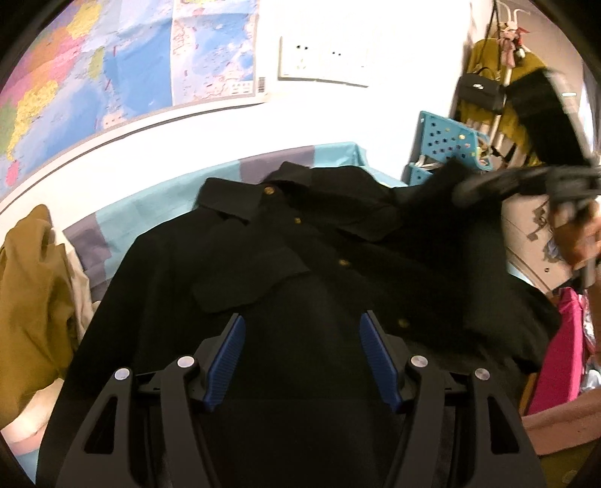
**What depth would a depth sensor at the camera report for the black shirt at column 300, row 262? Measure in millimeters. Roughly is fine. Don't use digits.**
two hundred forty millimetres

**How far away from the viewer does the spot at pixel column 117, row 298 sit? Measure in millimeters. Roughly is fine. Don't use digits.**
one hundred eighty-two millimetres

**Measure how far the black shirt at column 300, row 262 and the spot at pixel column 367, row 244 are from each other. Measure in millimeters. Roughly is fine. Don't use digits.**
eighty-three millimetres

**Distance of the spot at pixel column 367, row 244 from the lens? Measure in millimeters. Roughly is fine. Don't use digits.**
two hundred sixty-three millimetres

